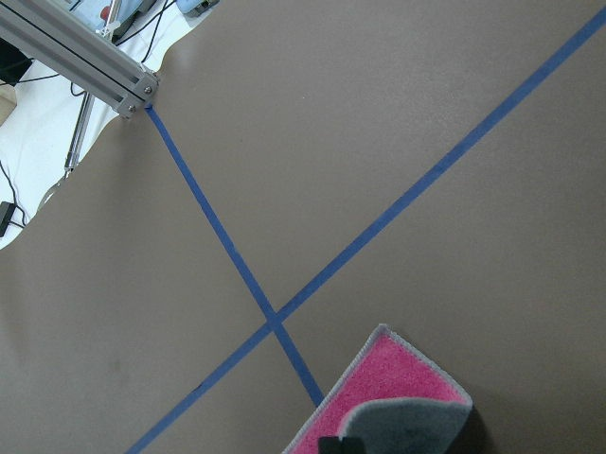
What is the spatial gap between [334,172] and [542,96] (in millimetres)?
169

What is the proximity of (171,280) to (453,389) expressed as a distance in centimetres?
29.3

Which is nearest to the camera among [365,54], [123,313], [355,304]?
[355,304]

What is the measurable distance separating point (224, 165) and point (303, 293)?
0.589 feet

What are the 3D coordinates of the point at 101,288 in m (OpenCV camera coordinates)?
(-0.234, 0.074, 0.507)

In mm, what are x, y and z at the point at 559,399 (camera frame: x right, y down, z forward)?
(149, 102, 254)

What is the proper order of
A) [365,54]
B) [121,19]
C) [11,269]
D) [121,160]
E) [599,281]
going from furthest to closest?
[121,19]
[11,269]
[121,160]
[365,54]
[599,281]

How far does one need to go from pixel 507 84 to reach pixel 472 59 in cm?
4.0

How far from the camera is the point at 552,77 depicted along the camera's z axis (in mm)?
316

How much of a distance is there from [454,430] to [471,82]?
0.843 feet

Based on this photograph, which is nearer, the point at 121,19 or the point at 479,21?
the point at 479,21

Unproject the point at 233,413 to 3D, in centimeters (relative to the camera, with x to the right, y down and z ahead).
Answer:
(-5.8, 15.7, 36.3)

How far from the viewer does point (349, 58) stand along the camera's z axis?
42.4cm

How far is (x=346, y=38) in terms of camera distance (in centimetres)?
43.5

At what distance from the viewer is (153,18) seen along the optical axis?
0.831m

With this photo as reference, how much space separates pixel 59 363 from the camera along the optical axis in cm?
50.3

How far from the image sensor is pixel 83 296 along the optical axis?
520 mm

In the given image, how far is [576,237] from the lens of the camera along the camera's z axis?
276 millimetres

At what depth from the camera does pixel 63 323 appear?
0.522 m

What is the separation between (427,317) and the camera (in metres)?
0.307

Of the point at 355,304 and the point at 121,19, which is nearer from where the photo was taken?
the point at 355,304

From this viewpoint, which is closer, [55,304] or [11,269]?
[55,304]

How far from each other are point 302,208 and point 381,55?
161 mm
